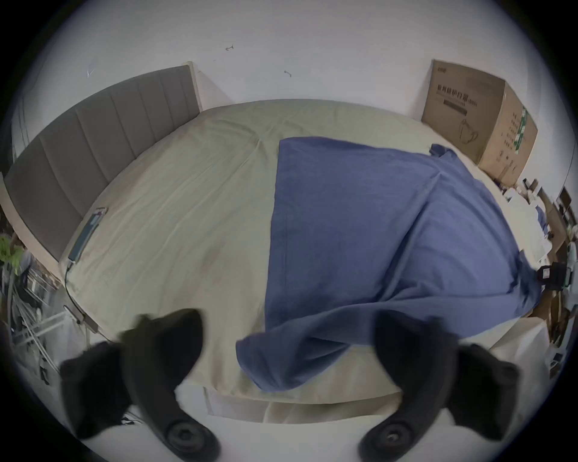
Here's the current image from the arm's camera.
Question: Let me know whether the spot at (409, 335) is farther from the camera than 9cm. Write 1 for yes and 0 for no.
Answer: 0

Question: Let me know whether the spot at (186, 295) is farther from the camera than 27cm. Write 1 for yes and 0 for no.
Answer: 0

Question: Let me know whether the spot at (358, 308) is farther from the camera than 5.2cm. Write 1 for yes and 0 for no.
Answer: 1

